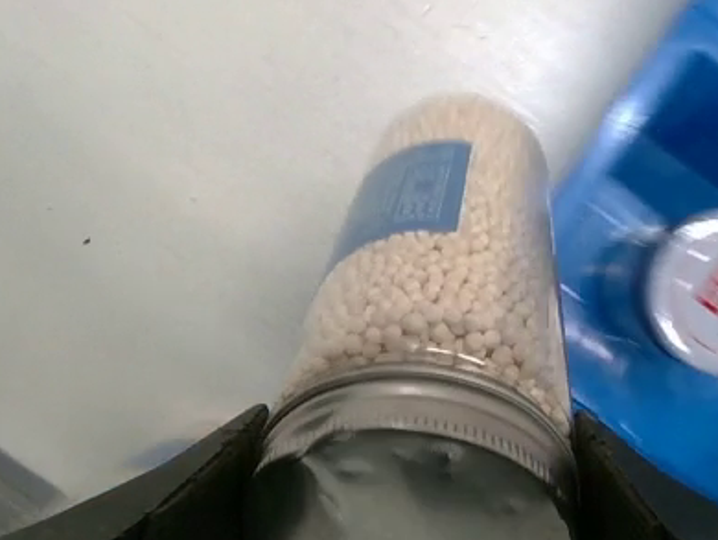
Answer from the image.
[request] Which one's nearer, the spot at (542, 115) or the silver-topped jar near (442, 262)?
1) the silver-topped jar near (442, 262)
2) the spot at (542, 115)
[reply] 1)
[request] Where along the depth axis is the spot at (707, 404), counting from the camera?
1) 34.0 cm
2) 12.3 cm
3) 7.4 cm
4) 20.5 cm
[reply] 1)
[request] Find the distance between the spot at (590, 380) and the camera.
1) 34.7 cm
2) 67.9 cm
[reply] 1)
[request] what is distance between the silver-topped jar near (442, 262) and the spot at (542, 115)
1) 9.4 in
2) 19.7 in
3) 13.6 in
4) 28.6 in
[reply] 1)
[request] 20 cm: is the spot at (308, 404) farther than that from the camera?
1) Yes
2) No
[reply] 2)
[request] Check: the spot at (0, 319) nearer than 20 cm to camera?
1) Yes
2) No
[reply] 2)
